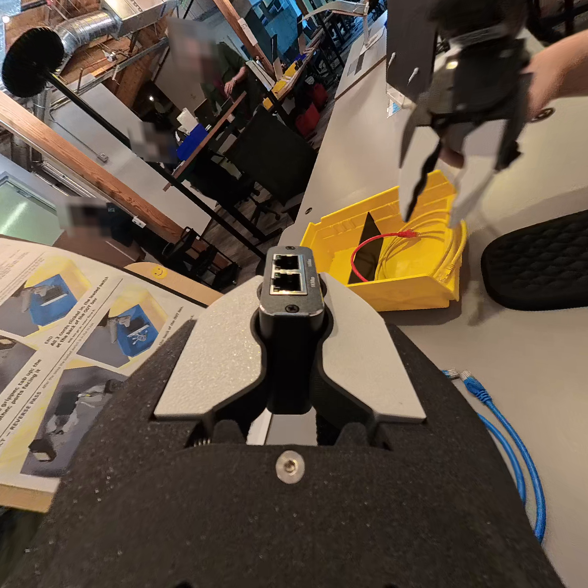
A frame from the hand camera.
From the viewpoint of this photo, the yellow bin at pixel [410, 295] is 14.3 inches away.
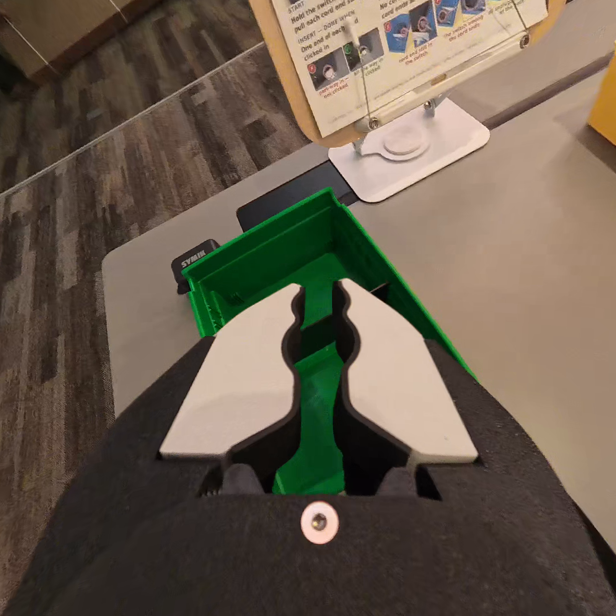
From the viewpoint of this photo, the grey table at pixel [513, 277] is 14.5 inches away.
